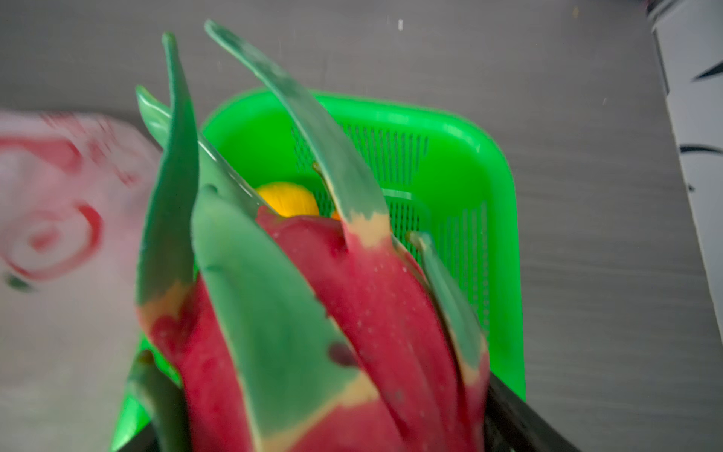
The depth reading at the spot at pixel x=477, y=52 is 35 centimeters.
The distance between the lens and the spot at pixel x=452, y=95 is 34 centimeters.
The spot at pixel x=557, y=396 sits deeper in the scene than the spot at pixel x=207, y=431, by 20 centimeters.
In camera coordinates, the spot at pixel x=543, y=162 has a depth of 32 centimeters.
